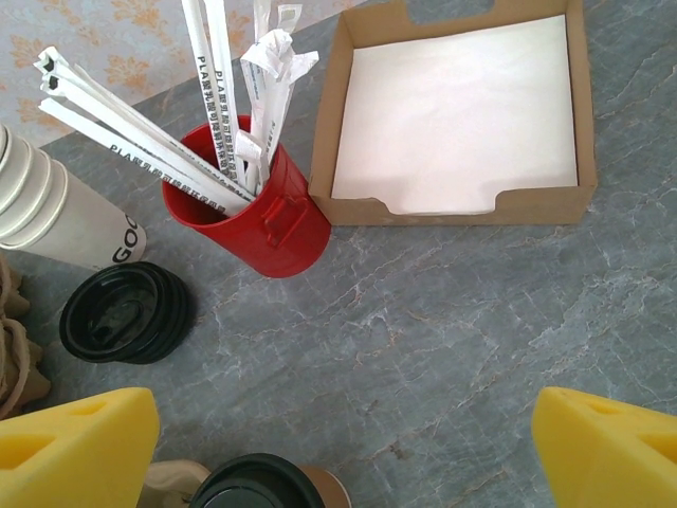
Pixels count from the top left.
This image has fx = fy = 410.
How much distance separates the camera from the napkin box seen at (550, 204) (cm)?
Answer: I'd estimate 29.1 cm.
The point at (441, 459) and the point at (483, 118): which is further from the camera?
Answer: The farther one is the point at (483, 118).
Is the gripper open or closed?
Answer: The gripper is open.
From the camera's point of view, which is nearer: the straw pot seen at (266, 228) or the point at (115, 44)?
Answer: The straw pot seen at (266, 228), by the look of it.
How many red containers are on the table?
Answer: One red container
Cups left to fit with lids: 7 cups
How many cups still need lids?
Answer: 7 cups
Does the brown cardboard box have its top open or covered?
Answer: The top of the cardboard box is open.
